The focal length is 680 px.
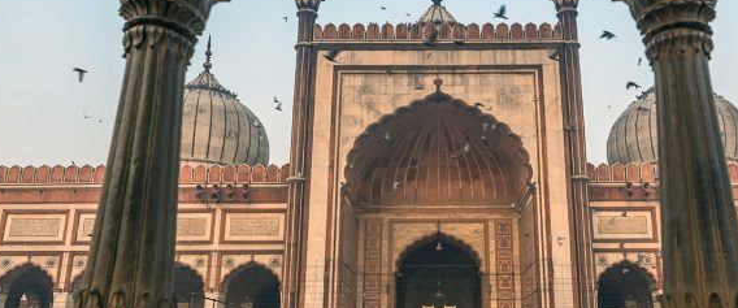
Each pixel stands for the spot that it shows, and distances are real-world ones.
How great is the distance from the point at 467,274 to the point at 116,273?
26.6 metres

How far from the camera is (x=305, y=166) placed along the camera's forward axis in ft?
75.4

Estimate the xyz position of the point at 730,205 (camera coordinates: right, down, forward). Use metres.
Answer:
(1.81, 0.26, 3.21)

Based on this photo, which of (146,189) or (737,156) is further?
(737,156)

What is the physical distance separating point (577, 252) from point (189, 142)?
690 inches

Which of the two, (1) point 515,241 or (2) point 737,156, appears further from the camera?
(2) point 737,156

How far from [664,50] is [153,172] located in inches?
107

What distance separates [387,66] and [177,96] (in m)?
20.4

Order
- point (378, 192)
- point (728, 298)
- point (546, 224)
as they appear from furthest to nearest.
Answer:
point (378, 192), point (546, 224), point (728, 298)

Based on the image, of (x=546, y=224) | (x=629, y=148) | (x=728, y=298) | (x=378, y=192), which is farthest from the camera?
(x=629, y=148)

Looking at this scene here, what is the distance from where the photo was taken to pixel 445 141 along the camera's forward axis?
82.7ft

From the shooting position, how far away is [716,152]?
10.7ft

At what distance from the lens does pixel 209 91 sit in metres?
33.1

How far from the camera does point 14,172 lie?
25.0 m

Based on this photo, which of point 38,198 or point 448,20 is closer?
point 38,198

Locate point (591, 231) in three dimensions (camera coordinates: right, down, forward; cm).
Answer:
(753, 264, 2216)

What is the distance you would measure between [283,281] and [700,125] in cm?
1985

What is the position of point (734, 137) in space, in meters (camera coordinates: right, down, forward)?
(17.05, -0.79, 30.00)

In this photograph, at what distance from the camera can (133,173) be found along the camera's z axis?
3.45 metres

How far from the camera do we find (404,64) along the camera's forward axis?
77.8 feet

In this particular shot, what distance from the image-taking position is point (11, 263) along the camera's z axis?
939 inches

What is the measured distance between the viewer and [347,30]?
2448 centimetres

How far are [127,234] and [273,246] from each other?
20297 mm
